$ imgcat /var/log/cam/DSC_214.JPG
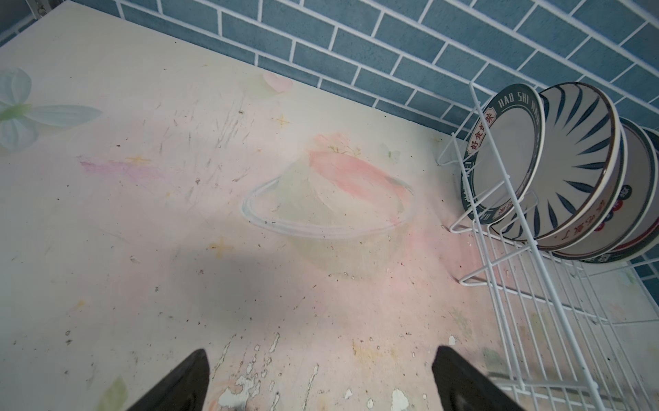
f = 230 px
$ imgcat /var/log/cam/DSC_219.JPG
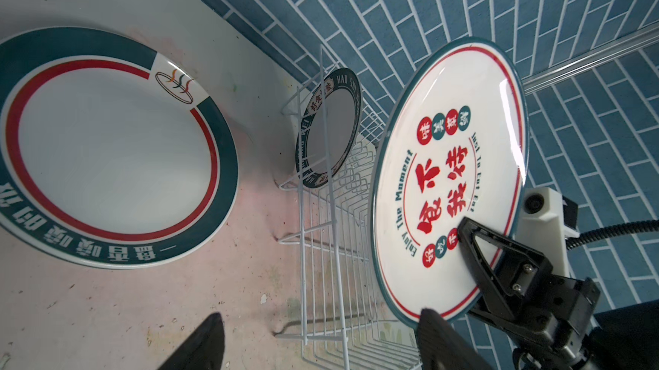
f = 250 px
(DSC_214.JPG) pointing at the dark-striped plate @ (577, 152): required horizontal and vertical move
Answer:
33.6 cm to the right, 3.2 cm up.
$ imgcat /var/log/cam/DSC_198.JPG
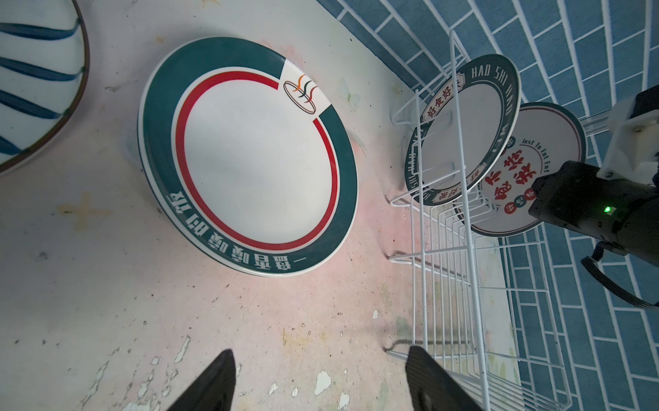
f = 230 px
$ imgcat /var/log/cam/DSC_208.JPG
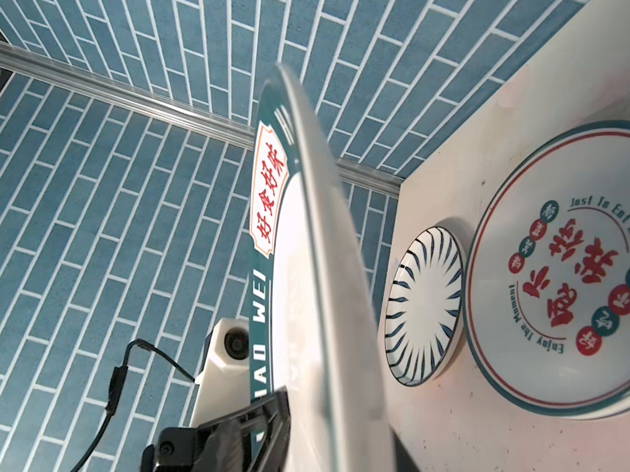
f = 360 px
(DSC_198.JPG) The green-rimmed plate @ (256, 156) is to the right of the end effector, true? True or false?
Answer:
False.
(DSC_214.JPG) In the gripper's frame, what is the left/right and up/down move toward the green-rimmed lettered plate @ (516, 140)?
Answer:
26.0 cm to the right, 4.5 cm up.
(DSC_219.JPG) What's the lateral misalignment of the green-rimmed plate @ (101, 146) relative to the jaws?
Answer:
19.0 cm to the left.
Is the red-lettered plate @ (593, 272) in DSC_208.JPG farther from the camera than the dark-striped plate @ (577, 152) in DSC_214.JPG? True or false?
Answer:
False.
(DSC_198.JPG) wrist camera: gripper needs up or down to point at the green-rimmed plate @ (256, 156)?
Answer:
Up.
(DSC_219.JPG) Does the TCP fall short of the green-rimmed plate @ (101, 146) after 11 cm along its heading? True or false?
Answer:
True.
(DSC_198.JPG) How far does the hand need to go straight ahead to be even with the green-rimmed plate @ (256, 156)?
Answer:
Around 16.5 cm.
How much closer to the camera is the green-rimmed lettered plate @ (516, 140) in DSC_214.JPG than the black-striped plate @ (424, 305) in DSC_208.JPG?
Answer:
20.1 cm.
